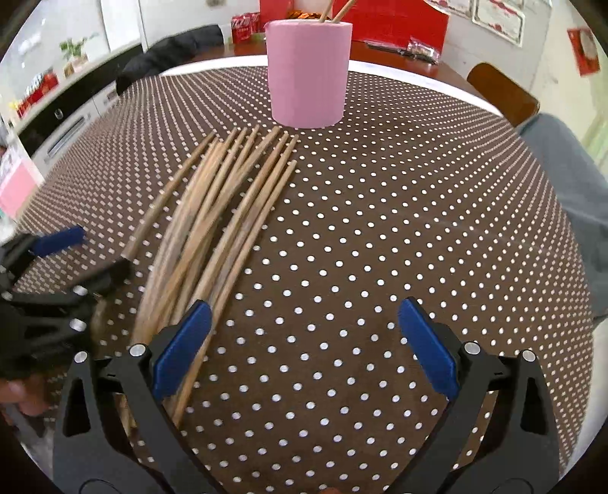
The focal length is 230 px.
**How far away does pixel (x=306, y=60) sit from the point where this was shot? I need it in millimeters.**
Approximately 161 millimeters.

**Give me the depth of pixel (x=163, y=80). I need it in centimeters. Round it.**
Approximately 36 centimeters.

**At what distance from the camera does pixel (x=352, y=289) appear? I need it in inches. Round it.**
Approximately 5 inches.

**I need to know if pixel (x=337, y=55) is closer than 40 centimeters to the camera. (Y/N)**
Y.

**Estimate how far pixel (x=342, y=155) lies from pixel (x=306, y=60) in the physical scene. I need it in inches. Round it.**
Roughly 4 inches in a straight line.

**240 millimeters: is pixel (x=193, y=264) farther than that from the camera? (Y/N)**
N.

